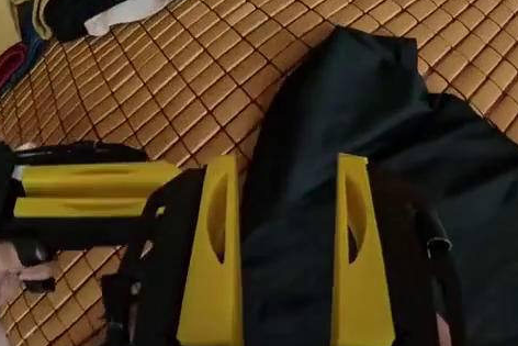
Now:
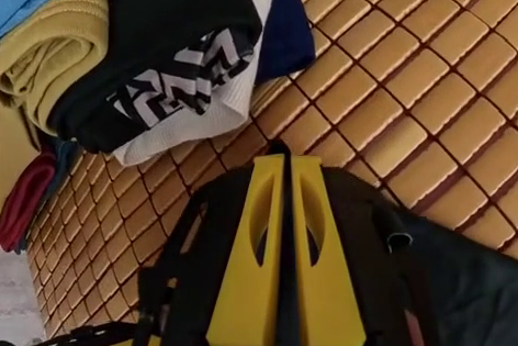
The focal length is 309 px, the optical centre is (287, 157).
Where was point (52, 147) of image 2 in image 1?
[27, 41]
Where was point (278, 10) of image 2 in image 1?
out of view
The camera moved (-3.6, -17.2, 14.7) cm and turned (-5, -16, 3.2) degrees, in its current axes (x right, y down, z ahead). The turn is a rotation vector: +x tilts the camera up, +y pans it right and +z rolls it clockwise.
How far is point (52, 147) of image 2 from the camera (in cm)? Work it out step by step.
In image 1: (27, 41)
Lens distortion: too large to triangulate
Estimated depth ≈ 27.4 cm
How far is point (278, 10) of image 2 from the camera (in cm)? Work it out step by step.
In image 1: out of view, so can't triangulate
Estimated depth ≈ 18.7 cm
